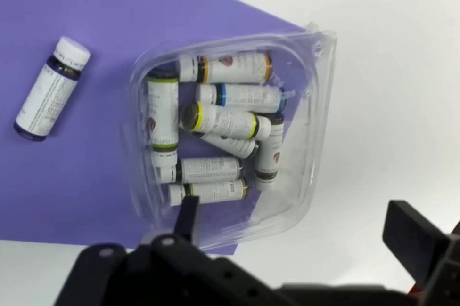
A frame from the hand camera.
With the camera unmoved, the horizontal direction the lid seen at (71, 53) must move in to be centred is right.
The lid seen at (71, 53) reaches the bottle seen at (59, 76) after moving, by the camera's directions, 0.009m left, 0.016m down and 0.001m forward.
